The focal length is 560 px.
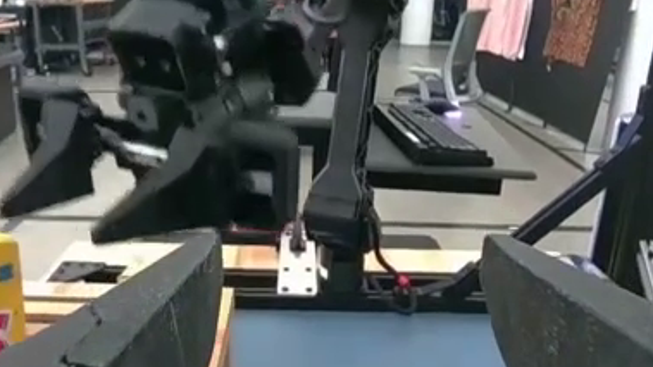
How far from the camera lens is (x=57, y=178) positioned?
0.303m

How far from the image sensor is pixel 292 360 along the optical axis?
61.4 centimetres

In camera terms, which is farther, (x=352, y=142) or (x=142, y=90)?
(x=352, y=142)

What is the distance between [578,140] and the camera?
4624 mm

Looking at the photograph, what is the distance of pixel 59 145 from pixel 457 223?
116.68 inches

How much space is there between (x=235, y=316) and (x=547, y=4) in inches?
204.24

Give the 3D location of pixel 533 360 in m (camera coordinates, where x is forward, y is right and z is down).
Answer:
(0.089, 0.032, 0.027)

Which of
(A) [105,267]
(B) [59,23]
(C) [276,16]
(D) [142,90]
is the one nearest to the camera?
(D) [142,90]

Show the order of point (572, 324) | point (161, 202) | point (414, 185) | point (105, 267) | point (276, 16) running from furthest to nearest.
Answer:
point (414, 185) → point (105, 267) → point (276, 16) → point (161, 202) → point (572, 324)

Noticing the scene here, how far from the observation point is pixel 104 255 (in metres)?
0.766

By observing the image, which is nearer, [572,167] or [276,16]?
[276,16]

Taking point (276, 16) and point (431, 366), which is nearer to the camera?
point (276, 16)

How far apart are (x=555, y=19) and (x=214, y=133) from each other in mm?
5282

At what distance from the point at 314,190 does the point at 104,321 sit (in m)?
0.601

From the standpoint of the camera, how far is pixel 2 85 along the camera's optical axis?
4.146m

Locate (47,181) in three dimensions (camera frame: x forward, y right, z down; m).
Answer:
(0.295, -0.151, -0.001)

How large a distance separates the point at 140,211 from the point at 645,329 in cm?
24.1

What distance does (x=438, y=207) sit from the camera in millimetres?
3333

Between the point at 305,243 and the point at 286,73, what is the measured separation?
440 mm

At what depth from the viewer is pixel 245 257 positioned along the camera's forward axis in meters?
0.800

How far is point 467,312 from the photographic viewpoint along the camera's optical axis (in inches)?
28.32

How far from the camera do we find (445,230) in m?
3.020

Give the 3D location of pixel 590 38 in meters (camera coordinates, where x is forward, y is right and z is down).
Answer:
(4.472, 2.097, -1.157)
